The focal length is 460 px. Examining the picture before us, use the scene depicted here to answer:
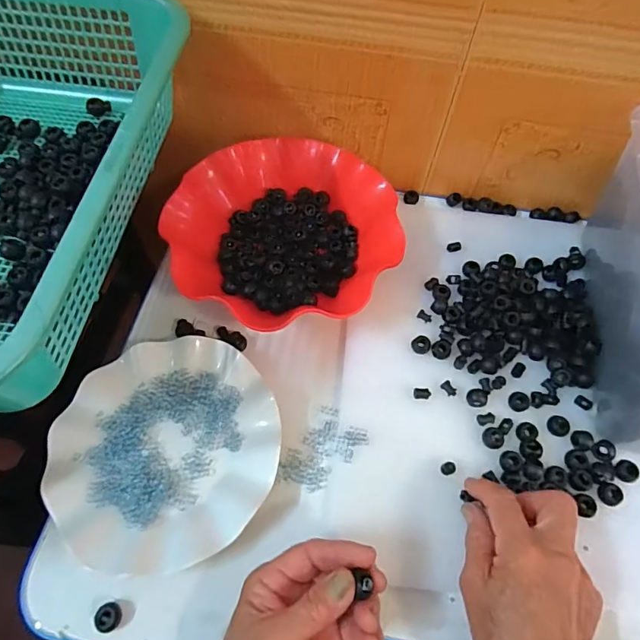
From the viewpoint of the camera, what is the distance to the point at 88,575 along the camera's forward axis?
0.35 meters

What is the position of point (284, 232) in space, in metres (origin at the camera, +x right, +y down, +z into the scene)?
(-0.039, -0.096, 0.497)

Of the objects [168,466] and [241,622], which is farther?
[168,466]

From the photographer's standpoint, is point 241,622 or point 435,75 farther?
point 435,75

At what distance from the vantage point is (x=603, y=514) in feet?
1.22

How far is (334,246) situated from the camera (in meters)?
0.49

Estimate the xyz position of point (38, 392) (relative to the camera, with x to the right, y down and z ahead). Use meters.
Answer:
(-0.184, 0.047, 0.298)

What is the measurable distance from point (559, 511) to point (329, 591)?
0.17 meters

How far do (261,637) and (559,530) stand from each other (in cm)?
20.4

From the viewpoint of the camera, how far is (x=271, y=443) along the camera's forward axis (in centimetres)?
37.6

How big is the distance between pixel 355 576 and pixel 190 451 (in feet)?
0.55

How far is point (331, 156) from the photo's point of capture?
19.20 inches

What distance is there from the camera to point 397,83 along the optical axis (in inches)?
17.15

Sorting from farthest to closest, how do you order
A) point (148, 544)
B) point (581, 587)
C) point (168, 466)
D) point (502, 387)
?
point (502, 387) > point (168, 466) > point (148, 544) > point (581, 587)

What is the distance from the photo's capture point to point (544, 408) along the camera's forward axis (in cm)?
41.5

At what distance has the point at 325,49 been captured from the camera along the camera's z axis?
420 mm

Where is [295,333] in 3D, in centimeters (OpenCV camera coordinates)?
(-2.5, 1.3, 45.7)

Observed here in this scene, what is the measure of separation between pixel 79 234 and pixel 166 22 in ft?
0.67

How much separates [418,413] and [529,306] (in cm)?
15.0

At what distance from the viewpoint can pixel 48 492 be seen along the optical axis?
0.36 m

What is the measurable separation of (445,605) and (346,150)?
1.435ft

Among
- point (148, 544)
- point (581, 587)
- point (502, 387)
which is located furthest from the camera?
point (502, 387)

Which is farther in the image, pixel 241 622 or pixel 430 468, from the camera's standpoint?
pixel 430 468
